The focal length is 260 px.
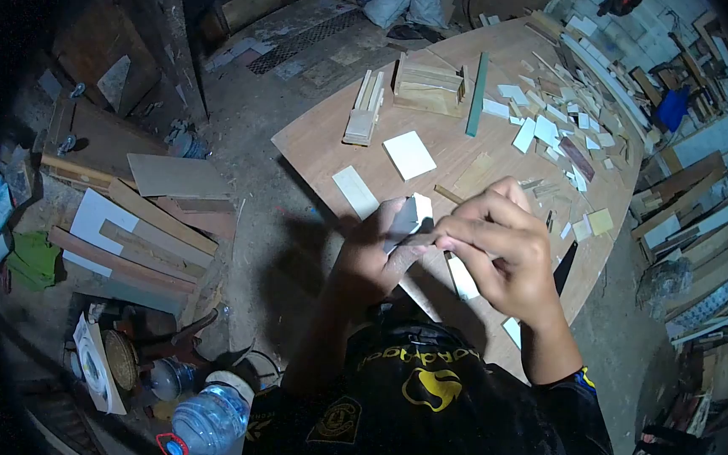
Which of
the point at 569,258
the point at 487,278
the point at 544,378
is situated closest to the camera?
the point at 487,278

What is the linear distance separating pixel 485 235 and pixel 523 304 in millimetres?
67

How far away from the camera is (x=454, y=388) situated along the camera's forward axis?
9.62 inches

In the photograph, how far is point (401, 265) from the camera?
0.807 feet

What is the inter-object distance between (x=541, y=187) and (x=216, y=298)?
5.963 ft

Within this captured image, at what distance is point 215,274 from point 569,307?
185.4 centimetres

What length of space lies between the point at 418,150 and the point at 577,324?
5.799 feet

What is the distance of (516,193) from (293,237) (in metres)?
1.456

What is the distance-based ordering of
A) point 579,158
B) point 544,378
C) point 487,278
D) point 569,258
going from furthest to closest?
1. point 579,158
2. point 569,258
3. point 544,378
4. point 487,278

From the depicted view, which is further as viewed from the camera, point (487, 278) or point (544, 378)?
point (544, 378)

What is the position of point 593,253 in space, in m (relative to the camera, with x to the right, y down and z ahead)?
(0.890, 0.088, 0.717)

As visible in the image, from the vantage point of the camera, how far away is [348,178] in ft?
2.631

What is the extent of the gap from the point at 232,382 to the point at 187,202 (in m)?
0.945

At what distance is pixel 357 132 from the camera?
2.512 ft

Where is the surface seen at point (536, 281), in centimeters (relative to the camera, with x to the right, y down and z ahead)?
(12.8, 3.9, 16.1)

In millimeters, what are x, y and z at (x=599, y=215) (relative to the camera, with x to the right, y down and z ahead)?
(974, -71, 755)

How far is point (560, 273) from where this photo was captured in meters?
0.717

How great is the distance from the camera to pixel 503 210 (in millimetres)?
179

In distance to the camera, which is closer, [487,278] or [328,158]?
[487,278]

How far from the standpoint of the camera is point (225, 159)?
1.646m

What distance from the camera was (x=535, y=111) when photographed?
0.855m

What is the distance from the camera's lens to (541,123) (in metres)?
0.839

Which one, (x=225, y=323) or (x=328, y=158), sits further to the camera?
(x=225, y=323)
